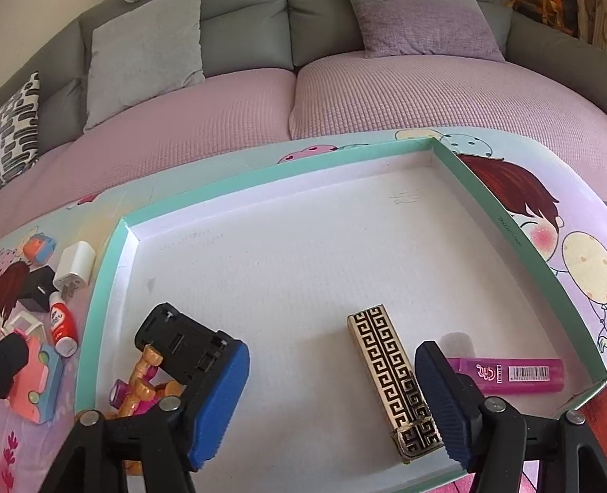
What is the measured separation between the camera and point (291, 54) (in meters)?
0.768

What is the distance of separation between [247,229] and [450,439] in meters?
0.201

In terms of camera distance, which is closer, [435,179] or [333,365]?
[333,365]

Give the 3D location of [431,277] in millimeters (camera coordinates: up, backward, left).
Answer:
(-19, -175, -80)

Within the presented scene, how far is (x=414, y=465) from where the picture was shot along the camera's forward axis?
0.106m

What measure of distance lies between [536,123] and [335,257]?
443 millimetres

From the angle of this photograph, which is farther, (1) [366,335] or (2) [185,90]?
(2) [185,90]

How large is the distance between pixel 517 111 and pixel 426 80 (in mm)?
167

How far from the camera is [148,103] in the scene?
63.5cm

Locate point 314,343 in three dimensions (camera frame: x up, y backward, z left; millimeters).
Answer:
(-54, -161, -6)

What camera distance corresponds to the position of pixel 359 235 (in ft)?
0.685

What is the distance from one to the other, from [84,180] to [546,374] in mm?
647

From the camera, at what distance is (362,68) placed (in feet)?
1.737

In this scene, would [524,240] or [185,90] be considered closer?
[524,240]

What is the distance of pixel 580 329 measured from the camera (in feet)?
0.340

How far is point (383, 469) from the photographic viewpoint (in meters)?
0.108

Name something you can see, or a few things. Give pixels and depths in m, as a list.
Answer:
- magenta lighter [513, 374]: 0.113 m
- mint-rimmed tray [275, 175]: 0.241 m
- gold patterned lighter [392, 376]: 0.125 m
- black toy car [177, 342]: 0.146 m

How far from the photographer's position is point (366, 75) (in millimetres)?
480
